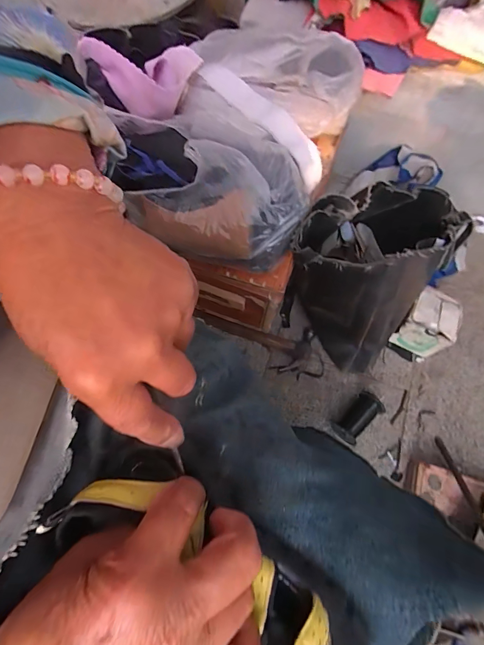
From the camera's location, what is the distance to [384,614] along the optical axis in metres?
0.188

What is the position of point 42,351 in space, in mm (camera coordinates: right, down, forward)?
(-85, 13, 146)

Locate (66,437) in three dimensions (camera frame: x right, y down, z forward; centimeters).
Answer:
(-10.3, 6.8, 20.0)

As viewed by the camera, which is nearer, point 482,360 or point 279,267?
point 279,267

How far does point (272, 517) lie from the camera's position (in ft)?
0.694

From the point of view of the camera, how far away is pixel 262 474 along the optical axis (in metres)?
0.224

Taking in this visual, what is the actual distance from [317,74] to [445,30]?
0.275 meters

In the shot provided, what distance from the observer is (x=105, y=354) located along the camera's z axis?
0.467 ft

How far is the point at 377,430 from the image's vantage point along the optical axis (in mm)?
635

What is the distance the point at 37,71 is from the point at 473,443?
79.5 cm

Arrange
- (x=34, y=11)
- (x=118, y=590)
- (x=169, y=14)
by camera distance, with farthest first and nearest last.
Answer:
(x=169, y=14), (x=34, y=11), (x=118, y=590)

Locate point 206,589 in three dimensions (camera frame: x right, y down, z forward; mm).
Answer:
(-15, 117, 144)

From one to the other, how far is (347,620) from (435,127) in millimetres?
848

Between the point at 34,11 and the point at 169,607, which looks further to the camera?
the point at 34,11

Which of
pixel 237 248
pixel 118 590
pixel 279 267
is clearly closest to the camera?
pixel 118 590

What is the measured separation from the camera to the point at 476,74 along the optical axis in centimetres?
61.9

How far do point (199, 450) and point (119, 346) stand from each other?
0.118m

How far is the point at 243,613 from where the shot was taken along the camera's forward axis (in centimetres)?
15.7

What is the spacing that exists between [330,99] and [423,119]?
268 mm

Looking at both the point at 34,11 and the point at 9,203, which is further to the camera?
the point at 34,11

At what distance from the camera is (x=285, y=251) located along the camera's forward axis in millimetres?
525

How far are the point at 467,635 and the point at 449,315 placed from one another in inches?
20.70

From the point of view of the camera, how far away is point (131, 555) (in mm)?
145
